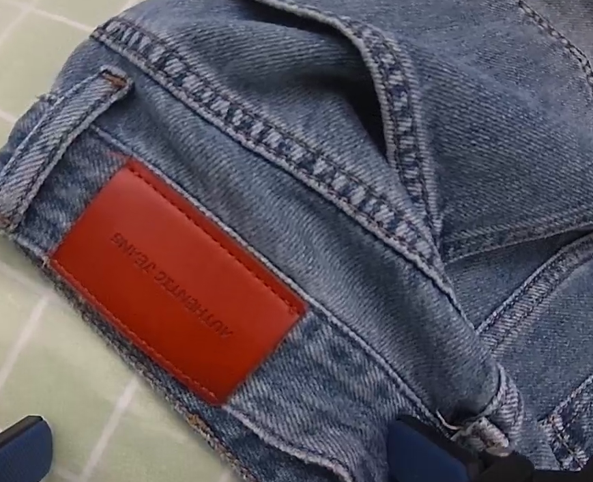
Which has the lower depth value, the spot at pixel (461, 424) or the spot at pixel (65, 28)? the spot at pixel (461, 424)
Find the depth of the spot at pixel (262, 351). 14.7 cm
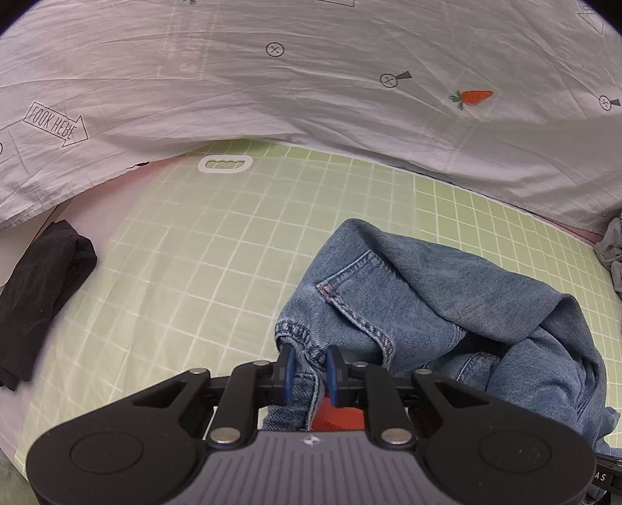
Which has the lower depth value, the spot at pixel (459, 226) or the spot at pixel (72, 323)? the spot at pixel (72, 323)
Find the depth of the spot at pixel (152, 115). 38.6 cm
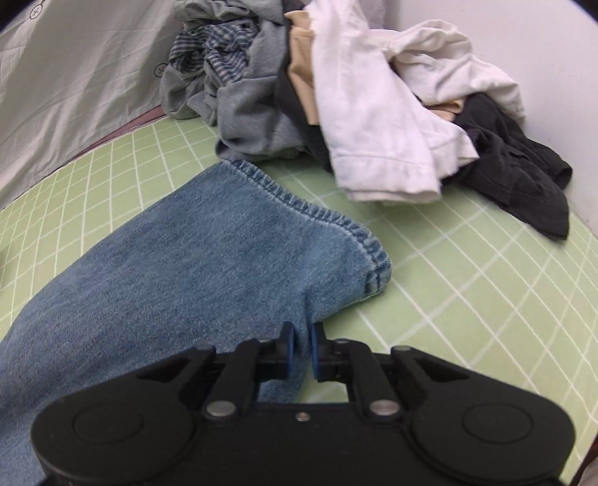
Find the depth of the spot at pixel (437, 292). 17.7 cm
